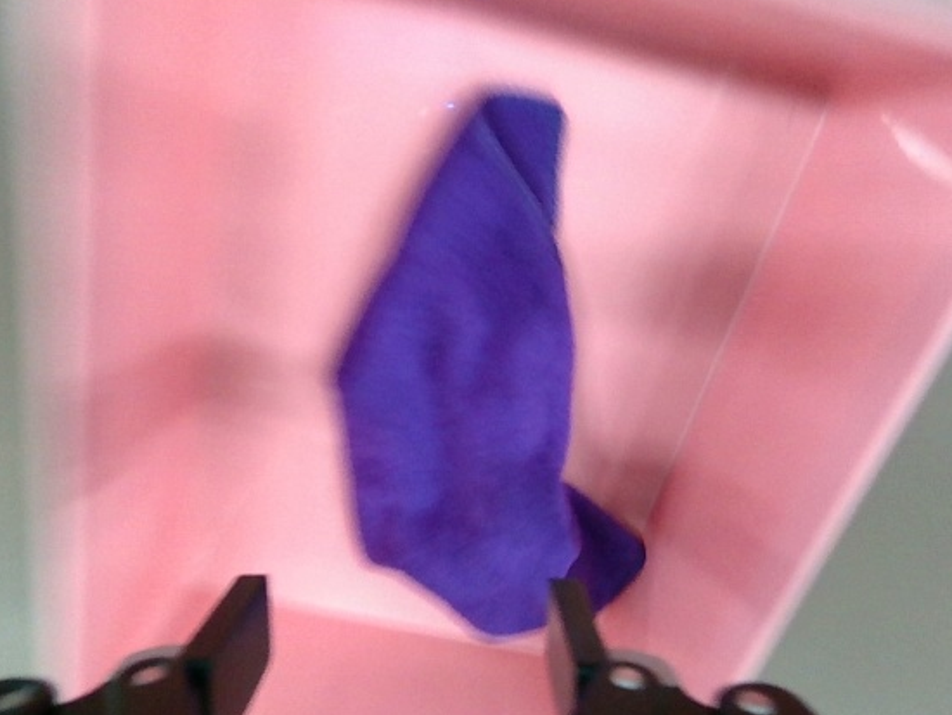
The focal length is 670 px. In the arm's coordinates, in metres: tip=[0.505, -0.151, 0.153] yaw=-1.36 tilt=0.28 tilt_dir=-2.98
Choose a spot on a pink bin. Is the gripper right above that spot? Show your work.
Pink bin: pixel (869, 293)
Going straight down, the gripper lands at: (432, 393)
Gap right in the image ≈ 0.143 m
Gap up in the image ≈ 0.056 m
Image right, in the arm's axes = (cos(yaw), sin(yaw)) = (cos(-1.36), sin(-1.36)) = (0.209, -0.978)
Image up, in the arm's axes = (-sin(yaw), cos(yaw)) = (0.978, 0.209)
Move = gap right * image right + gap up * image up = 0.143 * (0.209, -0.978) + 0.056 * (0.978, 0.209) = (0.085, -0.128) m
Goal = tip + move = (0.505, -0.151) + (0.085, -0.128) = (0.590, -0.279) m
Length of the move = sqrt(0.085^2 + (-0.128)^2) = 0.154 m
Lined up (within 0.02 m)? 0.154 >= 0.02, so no
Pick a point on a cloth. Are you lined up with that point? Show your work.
Cloth: pixel (463, 414)
Going straight down, the gripper lands at: (432, 393)
Gap right in the image ≈ 0.012 m
Gap up in the image ≈ -0.009 m
Image right, in the arm's axes = (cos(yaw), sin(yaw)) = (cos(-1.36), sin(-1.36)) = (0.209, -0.978)
Image up, in the arm's axes = (-sin(yaw), cos(yaw)) = (0.978, 0.209)
Move = gap right * image right + gap up * image up = 0.012 * (0.209, -0.978) + (-0.009) * (0.978, 0.209) = (-0.006, -0.014) m
Goal = tip + move = (0.505, -0.151) + (-0.006, -0.014) = (0.499, -0.165) m
Length of the move = sqrt((-0.006)^2 + (-0.014)^2) = 0.015 m
Lined up (within 0.02 m)? 0.015 < 0.02, so yes
